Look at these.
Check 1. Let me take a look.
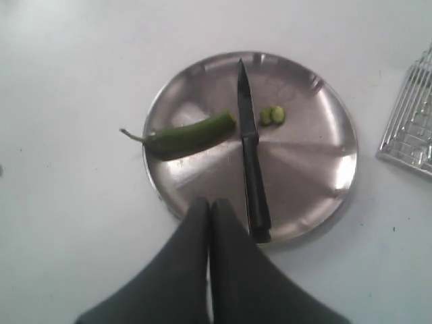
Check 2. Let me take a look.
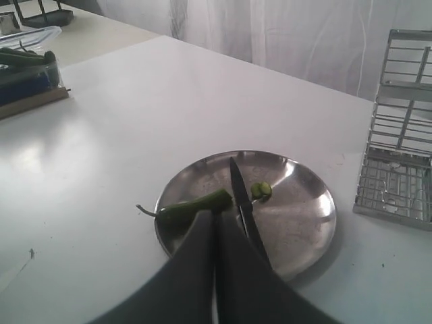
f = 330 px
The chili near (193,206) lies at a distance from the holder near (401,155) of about 35.5 centimetres.
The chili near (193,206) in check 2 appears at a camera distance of 46.9 centimetres.
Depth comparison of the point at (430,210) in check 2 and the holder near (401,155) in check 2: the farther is the holder near (401,155) in check 2.
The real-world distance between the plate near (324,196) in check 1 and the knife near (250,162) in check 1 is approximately 9.3 centimetres.
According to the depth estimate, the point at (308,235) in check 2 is 43.8 centimetres from the camera.
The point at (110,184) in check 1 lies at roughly 42.1 centimetres from the camera.
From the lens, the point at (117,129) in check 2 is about 73.3 centimetres away.
